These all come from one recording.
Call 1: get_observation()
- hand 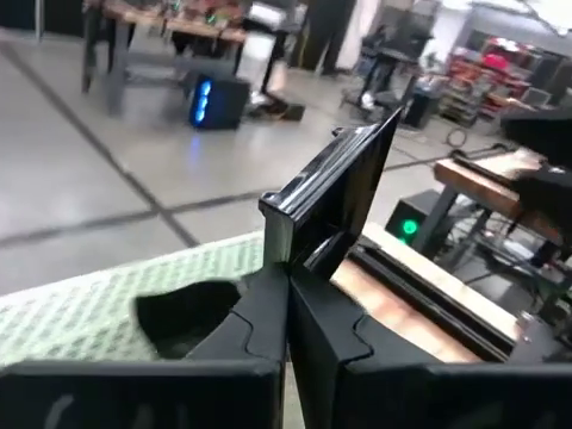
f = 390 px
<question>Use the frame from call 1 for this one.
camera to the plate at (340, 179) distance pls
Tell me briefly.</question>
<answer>About 0.11 metres.</answer>
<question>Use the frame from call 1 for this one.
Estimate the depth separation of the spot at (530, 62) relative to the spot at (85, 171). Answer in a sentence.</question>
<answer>It's 2.22 metres deeper.</answer>
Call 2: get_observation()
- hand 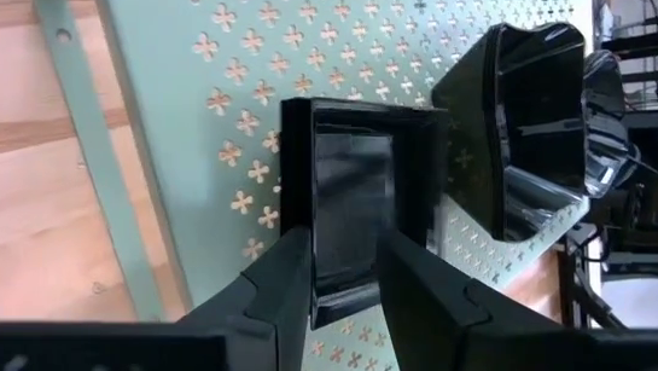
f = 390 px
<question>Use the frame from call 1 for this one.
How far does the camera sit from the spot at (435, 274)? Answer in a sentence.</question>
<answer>The camera is 0.76 metres from the spot at (435, 274).</answer>
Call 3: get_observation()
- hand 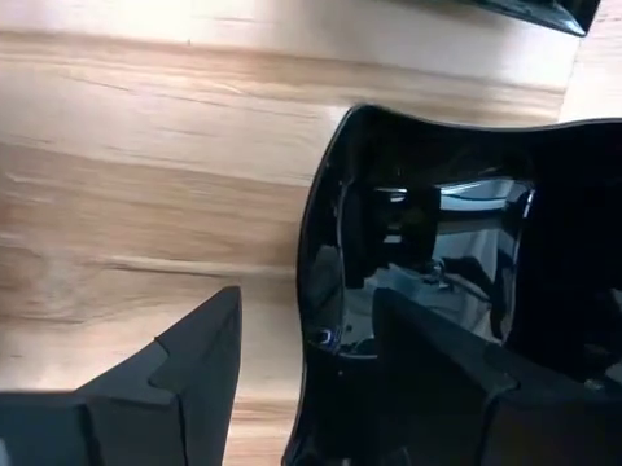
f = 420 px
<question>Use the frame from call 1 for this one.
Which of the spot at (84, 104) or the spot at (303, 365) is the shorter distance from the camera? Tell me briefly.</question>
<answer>Looks like the spot at (303, 365).</answer>
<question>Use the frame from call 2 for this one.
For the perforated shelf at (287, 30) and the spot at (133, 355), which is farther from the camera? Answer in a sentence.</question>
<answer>The farther one is the perforated shelf at (287, 30).</answer>
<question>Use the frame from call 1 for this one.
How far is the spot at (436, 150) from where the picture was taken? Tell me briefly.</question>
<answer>Around 4.96 metres.</answer>
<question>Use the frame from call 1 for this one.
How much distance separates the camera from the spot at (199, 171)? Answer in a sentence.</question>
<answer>It's 2.84 metres away.</answer>
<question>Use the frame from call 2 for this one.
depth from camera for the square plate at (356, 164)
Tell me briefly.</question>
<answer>Maybe 0.14 metres.</answer>
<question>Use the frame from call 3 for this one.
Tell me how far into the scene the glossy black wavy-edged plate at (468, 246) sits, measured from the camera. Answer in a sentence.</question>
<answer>The depth is 0.12 metres.</answer>
